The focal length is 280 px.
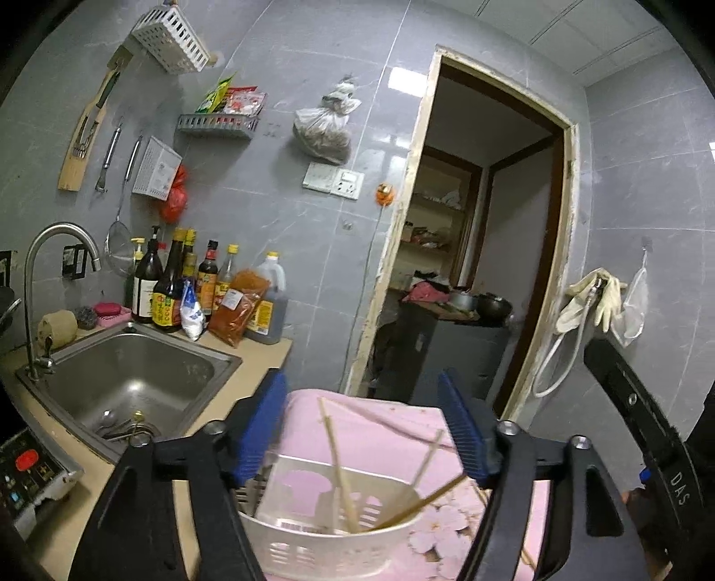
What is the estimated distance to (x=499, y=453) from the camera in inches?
2.59

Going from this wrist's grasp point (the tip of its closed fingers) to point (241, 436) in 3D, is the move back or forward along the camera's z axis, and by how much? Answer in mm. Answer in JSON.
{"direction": "back", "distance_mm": 56}

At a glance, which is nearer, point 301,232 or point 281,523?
point 281,523

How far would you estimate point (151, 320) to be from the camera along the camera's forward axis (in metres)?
0.577

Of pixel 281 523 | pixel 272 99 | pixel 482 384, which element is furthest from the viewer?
pixel 482 384

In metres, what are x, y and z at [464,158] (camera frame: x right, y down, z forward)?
(0.890, -1.202, 1.964)

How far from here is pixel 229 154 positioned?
715mm

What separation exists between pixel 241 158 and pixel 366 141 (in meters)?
0.398

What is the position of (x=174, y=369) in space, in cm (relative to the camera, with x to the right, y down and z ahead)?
(-44.7, 16.4, 54.0)

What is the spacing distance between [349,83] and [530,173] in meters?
1.317

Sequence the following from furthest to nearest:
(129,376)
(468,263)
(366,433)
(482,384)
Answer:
1. (468,263)
2. (482,384)
3. (129,376)
4. (366,433)

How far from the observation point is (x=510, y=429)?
0.071 meters

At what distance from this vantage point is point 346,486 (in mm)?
199

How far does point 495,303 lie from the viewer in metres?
1.350

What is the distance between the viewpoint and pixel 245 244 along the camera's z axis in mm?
771

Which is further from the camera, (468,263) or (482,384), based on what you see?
(468,263)

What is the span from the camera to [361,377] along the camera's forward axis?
890 millimetres

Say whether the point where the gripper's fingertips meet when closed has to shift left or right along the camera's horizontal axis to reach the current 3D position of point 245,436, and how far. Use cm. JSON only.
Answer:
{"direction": "left", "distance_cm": 3.6}

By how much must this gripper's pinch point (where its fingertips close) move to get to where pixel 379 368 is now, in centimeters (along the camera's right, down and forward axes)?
(13.9, 43.0, 173.5)

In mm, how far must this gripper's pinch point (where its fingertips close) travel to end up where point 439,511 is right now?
314

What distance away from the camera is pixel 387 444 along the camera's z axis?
0.416 metres

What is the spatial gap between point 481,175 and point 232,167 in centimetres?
198.7

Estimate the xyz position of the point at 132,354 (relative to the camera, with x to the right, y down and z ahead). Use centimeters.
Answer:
(-56.5, 13.1, 49.9)

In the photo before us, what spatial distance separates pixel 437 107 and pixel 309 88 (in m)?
1.261

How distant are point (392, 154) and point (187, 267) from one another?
70.0 centimetres

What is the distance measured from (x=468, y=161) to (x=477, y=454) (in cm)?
243.1
